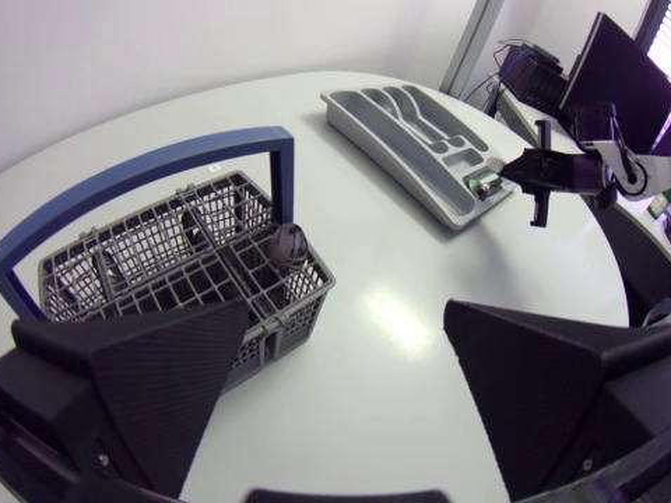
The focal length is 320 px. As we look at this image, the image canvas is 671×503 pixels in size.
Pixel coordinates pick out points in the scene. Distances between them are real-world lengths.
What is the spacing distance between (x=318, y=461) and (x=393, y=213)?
1.163 ft

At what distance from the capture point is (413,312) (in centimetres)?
37.4

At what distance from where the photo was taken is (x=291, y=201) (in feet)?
0.791

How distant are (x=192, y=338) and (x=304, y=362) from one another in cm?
25.9

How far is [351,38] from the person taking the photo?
0.753 metres

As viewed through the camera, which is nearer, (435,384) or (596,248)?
(435,384)

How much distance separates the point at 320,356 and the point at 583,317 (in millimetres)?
457

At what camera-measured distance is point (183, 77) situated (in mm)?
545

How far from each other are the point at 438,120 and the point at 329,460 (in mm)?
699

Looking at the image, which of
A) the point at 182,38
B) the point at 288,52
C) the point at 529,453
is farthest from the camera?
the point at 288,52

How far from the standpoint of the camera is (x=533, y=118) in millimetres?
984

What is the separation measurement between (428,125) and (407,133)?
13.6 cm

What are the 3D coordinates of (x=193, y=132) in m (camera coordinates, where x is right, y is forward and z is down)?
(-0.255, 0.496, -0.208)

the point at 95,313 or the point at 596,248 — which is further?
the point at 596,248

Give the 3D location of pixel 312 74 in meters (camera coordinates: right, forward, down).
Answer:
(-0.063, 0.729, -0.456)

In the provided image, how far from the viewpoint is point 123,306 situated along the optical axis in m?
0.185

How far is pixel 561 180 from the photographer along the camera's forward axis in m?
0.341

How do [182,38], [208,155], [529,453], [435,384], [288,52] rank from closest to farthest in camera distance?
[529,453]
[208,155]
[435,384]
[182,38]
[288,52]

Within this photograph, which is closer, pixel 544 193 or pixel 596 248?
pixel 544 193

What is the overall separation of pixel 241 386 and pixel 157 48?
604 mm

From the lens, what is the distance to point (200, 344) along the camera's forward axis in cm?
7.4

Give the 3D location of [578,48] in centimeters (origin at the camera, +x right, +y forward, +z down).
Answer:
(153.2, 124.0, -125.2)

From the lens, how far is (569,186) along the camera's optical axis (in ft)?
1.100
